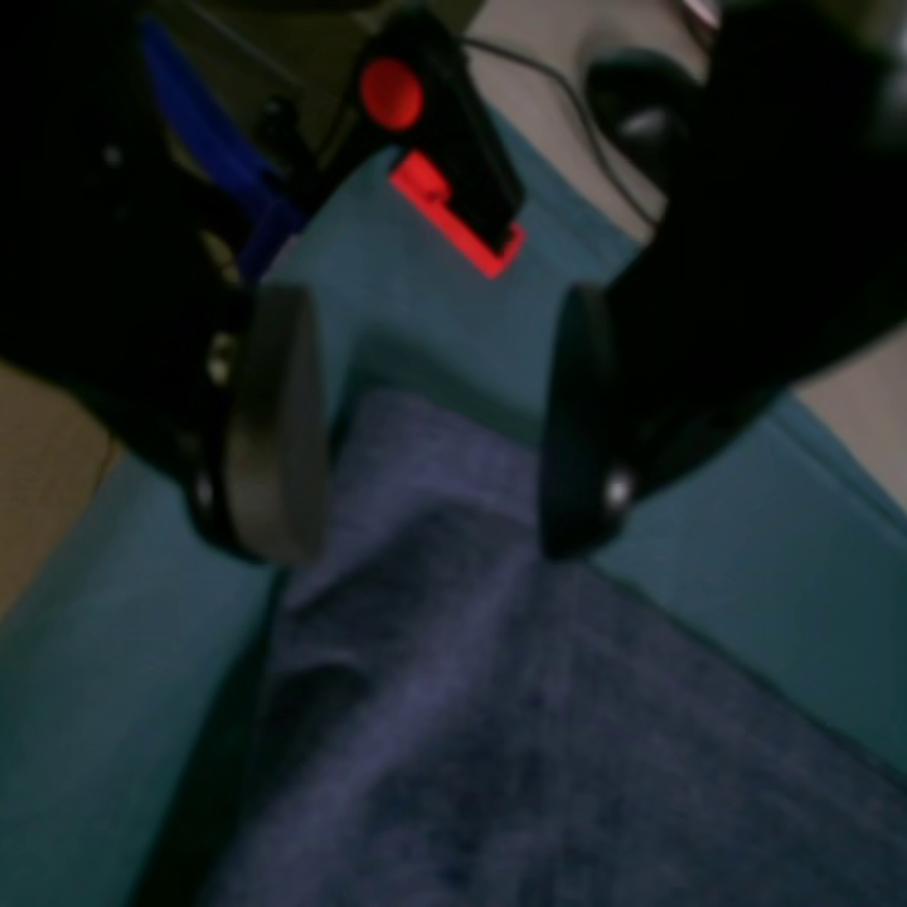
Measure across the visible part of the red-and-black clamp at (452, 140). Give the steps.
True size ≈ 4.2 cm
Edges: (395, 166), (492, 123)
Size in the image = √((492 − 395)² + (166 − 123)²) = 106 px
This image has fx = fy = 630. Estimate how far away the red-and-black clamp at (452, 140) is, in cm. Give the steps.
Distance from the camera = focal length × true size / size in the image = 630 × 4.2 / 106 = 25.0 cm
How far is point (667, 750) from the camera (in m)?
0.232
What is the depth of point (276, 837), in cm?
14.9
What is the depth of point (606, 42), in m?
0.403
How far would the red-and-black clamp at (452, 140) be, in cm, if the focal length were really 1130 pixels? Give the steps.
Distance from the camera = focal length × true size / size in the image = 1130 × 4.2 / 106 = 44.8 cm
